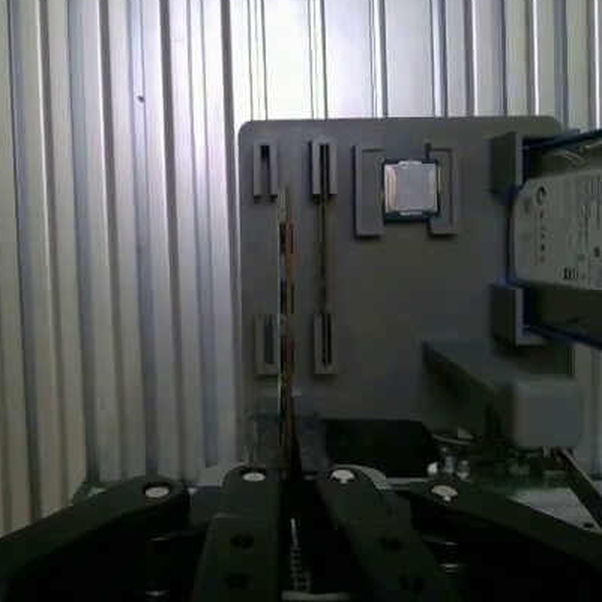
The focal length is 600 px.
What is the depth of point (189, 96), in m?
0.385
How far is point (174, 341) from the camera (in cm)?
39.1
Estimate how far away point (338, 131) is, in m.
0.376
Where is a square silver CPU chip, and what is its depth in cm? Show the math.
Pixel: (410, 180)
Endpoints: (410, 159), (410, 216)
Size in pixels = 216 - 159 = 57 px
Actual size ~ 3.5 cm
Distance = focal length * actual size / size in pixels = 600 * 3.5 / 57 = 36.8 cm
